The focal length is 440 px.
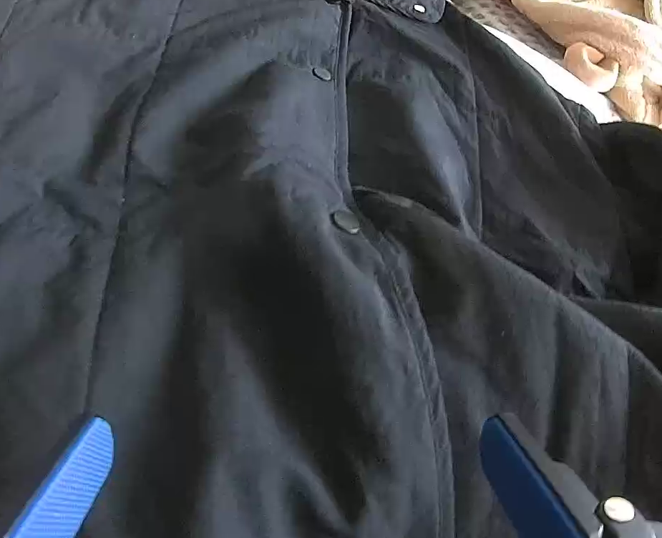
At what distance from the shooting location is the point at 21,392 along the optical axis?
0.467ft

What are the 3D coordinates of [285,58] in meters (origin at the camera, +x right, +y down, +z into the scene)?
(-0.031, -0.156, 0.297)

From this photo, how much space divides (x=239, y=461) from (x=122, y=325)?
80 mm

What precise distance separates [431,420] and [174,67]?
26.4cm

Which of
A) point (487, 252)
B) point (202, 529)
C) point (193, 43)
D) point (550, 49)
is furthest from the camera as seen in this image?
point (550, 49)

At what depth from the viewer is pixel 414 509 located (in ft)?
0.490

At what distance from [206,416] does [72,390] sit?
0.057 metres

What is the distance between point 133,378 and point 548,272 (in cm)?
24.3

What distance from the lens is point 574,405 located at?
174 mm

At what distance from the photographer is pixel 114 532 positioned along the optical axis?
118mm

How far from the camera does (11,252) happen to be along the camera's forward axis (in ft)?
0.581

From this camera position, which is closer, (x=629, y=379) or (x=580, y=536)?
(x=580, y=536)

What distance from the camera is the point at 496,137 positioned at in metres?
0.307

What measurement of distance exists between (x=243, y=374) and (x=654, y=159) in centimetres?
35.7

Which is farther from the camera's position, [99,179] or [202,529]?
[99,179]

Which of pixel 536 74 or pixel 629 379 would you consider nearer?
pixel 629 379

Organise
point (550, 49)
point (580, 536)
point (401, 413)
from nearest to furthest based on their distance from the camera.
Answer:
point (580, 536), point (401, 413), point (550, 49)

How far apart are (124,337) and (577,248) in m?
0.283

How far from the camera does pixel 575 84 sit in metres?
0.440

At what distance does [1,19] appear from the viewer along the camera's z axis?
211mm

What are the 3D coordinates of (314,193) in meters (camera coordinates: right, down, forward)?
(-0.008, -0.039, 0.225)

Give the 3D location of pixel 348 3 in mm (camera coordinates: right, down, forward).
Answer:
(20, -235, 339)

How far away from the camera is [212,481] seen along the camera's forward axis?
136mm
